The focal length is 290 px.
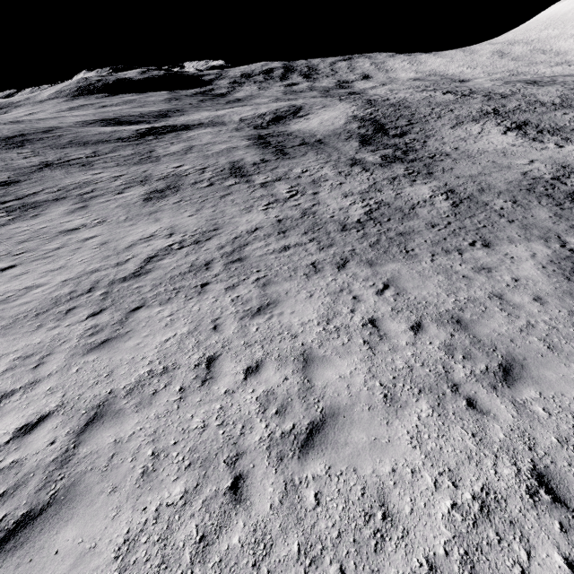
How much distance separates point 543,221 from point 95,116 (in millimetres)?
102585

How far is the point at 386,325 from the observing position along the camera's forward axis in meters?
7.27

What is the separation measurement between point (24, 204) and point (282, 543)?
93.4ft

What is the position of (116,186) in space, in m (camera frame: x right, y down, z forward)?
(-14.57, -8.53, 24.47)

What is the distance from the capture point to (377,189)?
2073 cm

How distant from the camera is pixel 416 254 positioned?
1159 cm

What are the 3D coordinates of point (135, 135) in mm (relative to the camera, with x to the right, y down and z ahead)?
(-23909, -23909, 45406)

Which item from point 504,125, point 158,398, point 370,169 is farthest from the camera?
point 504,125

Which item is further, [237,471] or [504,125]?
[504,125]

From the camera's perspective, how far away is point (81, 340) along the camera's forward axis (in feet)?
24.7

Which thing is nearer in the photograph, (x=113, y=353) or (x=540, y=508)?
(x=540, y=508)

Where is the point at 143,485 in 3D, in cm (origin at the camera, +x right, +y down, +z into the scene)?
(-205, 285, 412)

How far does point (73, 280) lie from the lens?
11055mm

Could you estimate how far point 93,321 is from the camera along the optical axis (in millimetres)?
8352

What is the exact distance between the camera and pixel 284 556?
3.29 metres

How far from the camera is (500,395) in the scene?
5172mm

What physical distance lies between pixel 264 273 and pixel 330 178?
52.9 feet

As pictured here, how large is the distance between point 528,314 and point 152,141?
4850cm

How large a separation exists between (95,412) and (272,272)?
6705 mm

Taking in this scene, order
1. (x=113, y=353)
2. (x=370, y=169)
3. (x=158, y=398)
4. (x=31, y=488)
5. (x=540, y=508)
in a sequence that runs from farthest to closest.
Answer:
(x=370, y=169)
(x=113, y=353)
(x=158, y=398)
(x=31, y=488)
(x=540, y=508)

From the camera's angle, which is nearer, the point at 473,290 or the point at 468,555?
the point at 468,555

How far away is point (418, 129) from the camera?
135 feet

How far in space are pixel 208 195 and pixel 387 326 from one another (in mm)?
18149
